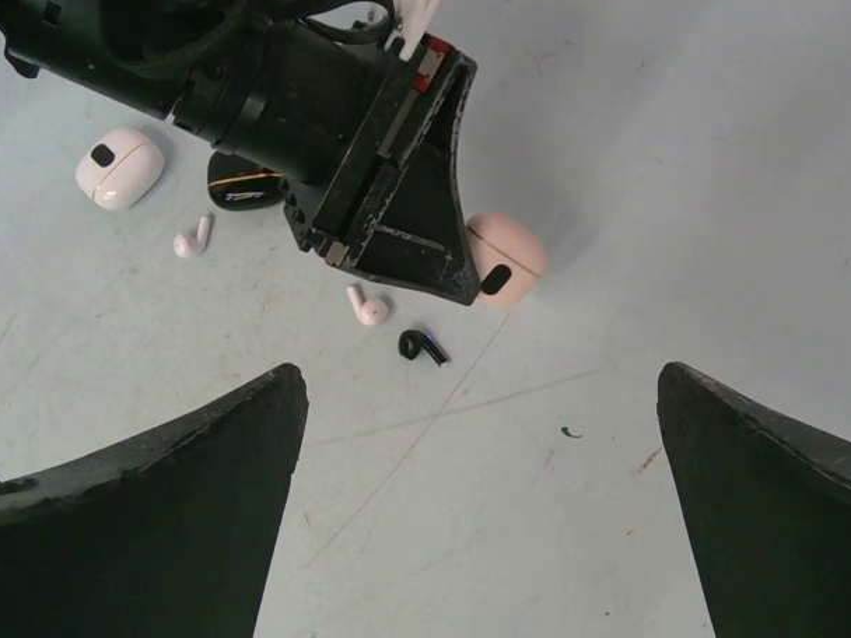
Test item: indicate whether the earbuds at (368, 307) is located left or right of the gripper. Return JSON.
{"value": "left"}
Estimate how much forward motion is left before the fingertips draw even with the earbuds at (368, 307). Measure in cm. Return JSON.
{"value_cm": 15}
